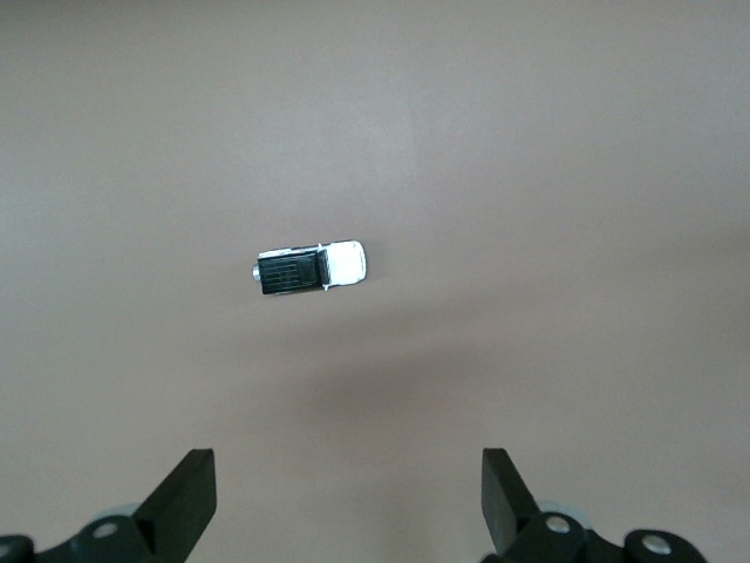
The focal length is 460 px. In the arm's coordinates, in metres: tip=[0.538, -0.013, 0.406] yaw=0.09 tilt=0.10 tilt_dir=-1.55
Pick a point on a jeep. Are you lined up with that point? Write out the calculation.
Jeep: at (311, 269)
Spot straight below the gripper: (372, 276)
Offset right in the picture ≈ -0.070 m
Offset up in the picture ≈ 0.016 m
Picture right, in the arm's axes = (cos(yaw), sin(yaw)) = (cos(0.09), sin(0.09)) = (0.996, 0.090)
Picture up, in the arm's axes = (-sin(yaw), cos(yaw)) = (-0.090, 0.996)
Move = offset right × picture right + offset up × picture up = -0.070 × (0.996, 0.090) + 0.016 × (-0.090, 0.996) = (-0.071, 0.010) m
Target = tip + move = (0.538, -0.013) + (-0.071, 0.010) = (0.467, -0.003) m
Distance to move = √((-0.071)² + 0.010²) = 0.072 m
Lined up (within 0.02 m)? 0.072 ≥ 0.02, so no
